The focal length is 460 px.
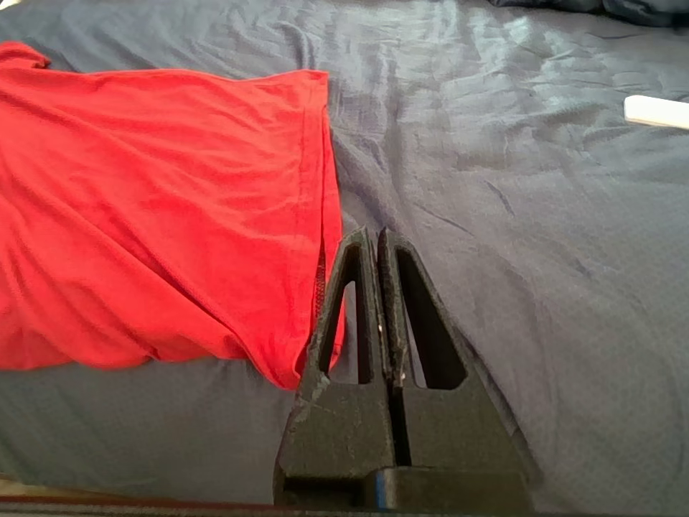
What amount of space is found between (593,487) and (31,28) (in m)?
0.840

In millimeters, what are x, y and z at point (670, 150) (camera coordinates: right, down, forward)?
(308, -102, 441)

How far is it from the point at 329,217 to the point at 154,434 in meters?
0.252

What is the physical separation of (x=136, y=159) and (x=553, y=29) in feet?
2.012

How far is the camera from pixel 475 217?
1.187 ft

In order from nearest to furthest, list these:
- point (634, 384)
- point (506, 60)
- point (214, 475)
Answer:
1. point (634, 384)
2. point (214, 475)
3. point (506, 60)

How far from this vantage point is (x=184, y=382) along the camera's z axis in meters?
0.374

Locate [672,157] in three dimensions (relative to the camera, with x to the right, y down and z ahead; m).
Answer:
(0.304, -0.094, 0.433)

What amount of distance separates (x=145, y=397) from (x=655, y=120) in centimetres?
56.5

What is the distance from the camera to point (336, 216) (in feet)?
1.166

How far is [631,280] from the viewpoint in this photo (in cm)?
33.9

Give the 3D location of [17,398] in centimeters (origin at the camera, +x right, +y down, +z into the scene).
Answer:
(-29.7, 12.7, 41.0)

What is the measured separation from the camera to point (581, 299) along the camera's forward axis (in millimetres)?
325

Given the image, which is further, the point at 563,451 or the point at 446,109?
the point at 446,109

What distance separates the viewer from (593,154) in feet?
1.424

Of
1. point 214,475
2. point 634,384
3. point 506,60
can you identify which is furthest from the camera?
point 506,60

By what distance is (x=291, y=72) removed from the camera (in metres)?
0.545

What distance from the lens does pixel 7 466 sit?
48.5 centimetres

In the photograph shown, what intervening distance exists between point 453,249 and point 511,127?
0.209 metres

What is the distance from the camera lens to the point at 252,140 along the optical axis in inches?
16.78

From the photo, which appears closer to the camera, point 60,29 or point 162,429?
point 162,429

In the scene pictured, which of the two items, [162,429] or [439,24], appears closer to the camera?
[162,429]

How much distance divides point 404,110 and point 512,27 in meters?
0.307
